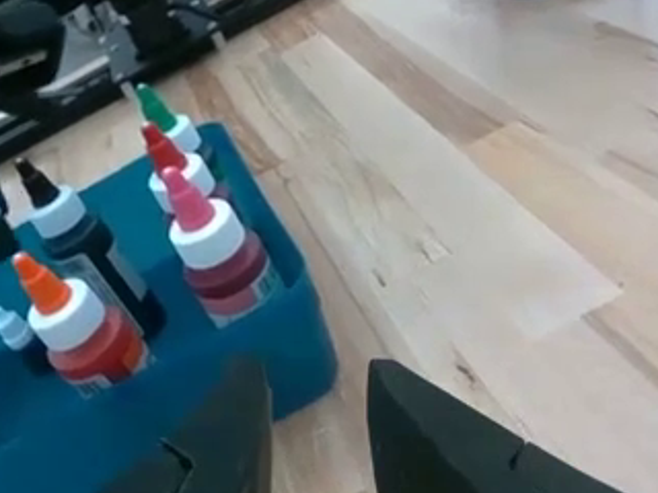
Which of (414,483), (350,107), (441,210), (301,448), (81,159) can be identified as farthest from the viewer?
(81,159)

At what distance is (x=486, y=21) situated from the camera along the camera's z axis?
20.30 inches

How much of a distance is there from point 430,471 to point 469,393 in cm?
20.7

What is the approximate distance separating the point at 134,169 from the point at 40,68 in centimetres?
9.1

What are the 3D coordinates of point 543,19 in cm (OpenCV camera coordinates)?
(14.7, -15.7, 48.6)

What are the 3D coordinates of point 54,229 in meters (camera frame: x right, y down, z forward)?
(-0.135, -0.009, 0.317)

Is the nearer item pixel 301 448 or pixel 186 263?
pixel 186 263

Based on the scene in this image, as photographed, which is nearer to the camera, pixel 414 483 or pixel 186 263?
pixel 414 483

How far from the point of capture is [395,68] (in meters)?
0.512

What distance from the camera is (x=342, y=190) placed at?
16.40 inches

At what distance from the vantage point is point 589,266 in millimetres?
307

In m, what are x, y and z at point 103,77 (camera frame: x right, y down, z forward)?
(-0.239, -0.180, 0.692)

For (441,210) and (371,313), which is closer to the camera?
(371,313)

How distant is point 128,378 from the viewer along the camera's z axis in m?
0.245

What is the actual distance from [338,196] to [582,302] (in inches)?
6.61

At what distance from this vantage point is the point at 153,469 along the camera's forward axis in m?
0.067

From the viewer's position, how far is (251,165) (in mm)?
482

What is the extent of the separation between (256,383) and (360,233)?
0.286 meters

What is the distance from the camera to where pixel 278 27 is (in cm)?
67.0

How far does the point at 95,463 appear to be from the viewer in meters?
0.261

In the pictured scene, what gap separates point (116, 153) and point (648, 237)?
0.442m

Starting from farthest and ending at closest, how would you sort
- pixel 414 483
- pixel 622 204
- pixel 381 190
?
1. pixel 381 190
2. pixel 622 204
3. pixel 414 483

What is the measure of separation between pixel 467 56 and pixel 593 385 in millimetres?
291
